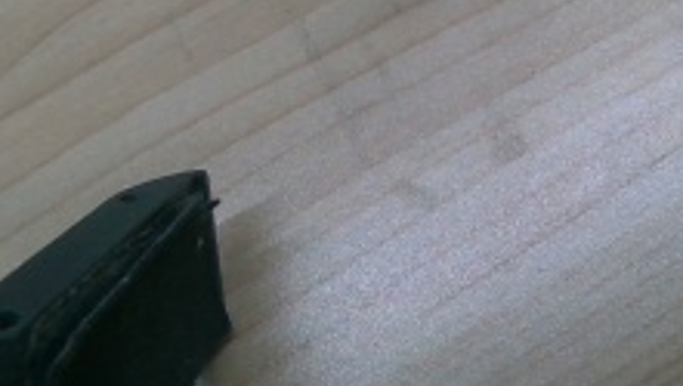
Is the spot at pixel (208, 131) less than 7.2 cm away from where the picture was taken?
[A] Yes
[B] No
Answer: [B]
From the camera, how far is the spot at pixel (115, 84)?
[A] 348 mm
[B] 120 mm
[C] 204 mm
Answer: [B]
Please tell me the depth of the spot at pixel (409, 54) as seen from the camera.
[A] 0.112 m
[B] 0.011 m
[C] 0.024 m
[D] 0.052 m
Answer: [A]
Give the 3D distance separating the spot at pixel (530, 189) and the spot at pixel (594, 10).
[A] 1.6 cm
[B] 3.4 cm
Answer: [B]
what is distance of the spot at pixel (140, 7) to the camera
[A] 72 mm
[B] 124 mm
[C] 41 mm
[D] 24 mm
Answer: [B]
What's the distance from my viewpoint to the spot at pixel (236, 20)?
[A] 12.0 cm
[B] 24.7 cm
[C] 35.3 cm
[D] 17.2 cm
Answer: [A]
